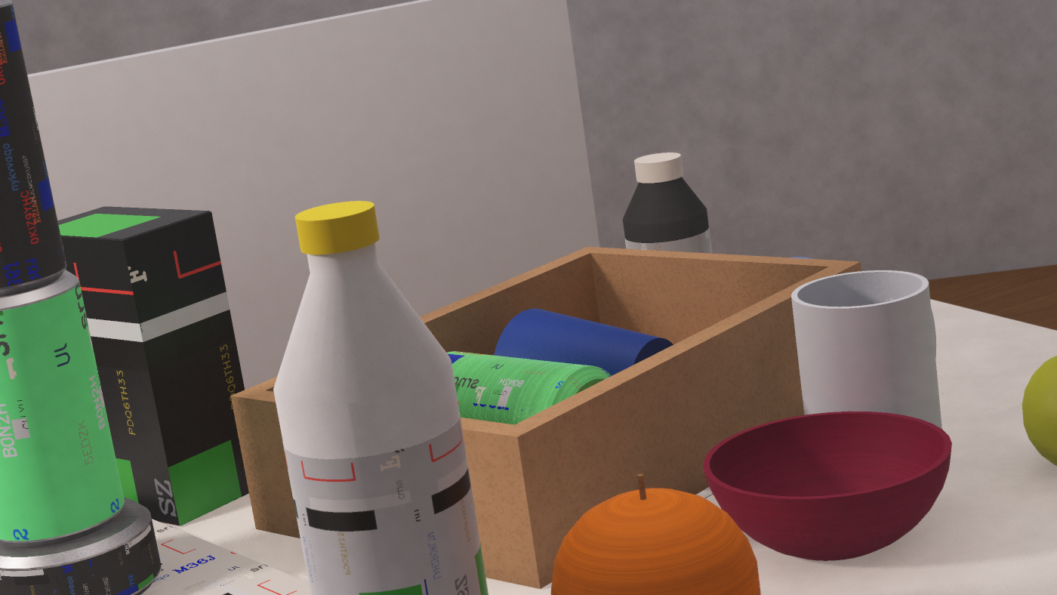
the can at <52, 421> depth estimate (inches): 35.1
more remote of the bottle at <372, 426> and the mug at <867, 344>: mug
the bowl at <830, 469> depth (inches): 36.7
